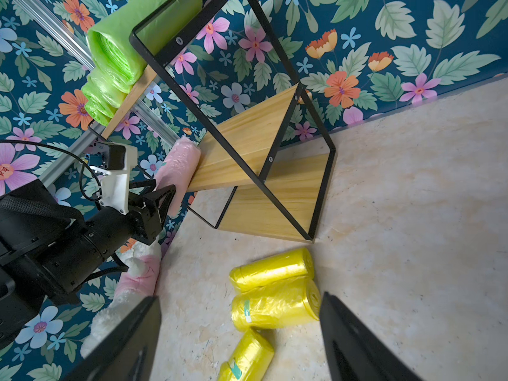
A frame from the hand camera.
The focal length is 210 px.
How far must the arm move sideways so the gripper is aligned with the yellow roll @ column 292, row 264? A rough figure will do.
Right: 9 cm.

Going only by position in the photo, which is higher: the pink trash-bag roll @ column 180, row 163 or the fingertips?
The pink trash-bag roll @ column 180, row 163.

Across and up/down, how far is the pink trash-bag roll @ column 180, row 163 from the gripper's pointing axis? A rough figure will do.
Left: 11 cm, down: 6 cm.

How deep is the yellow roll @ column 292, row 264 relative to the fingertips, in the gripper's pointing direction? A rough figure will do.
18 cm.

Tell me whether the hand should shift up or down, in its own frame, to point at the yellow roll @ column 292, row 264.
Down.

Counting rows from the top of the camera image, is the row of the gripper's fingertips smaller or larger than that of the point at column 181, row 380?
Smaller.

